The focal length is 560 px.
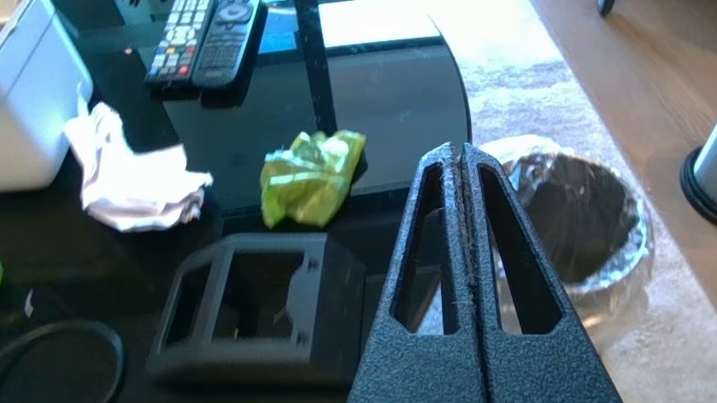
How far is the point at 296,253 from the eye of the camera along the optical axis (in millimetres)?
391

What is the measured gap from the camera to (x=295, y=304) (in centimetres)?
36.2

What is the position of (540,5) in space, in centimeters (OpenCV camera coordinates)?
(49.0, -52.5, 143.8)

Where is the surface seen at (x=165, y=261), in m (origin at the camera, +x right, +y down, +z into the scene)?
(-0.147, 0.047, 0.444)

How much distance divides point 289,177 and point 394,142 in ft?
0.378

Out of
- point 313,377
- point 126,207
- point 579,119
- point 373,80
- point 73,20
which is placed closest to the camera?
point 313,377

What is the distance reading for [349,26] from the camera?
0.643 metres

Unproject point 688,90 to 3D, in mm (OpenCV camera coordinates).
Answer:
(743, -249, 1175)

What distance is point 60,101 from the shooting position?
0.513 m

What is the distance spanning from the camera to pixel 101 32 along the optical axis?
0.670 m

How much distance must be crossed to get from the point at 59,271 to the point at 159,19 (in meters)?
0.354

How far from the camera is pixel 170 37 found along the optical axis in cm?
62.1

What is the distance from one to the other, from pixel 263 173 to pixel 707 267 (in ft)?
2.631

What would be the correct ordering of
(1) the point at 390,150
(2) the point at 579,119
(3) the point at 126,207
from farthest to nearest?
(2) the point at 579,119 > (1) the point at 390,150 > (3) the point at 126,207

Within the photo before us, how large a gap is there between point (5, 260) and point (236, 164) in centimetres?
19.1

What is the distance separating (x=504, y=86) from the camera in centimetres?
122.8

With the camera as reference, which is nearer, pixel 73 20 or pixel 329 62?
pixel 329 62

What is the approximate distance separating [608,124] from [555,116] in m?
0.112

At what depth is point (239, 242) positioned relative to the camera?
0.400 metres

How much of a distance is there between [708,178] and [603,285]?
563mm

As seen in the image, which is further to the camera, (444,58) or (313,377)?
(444,58)

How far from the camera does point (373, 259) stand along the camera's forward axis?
0.436m

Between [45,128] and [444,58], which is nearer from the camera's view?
[45,128]
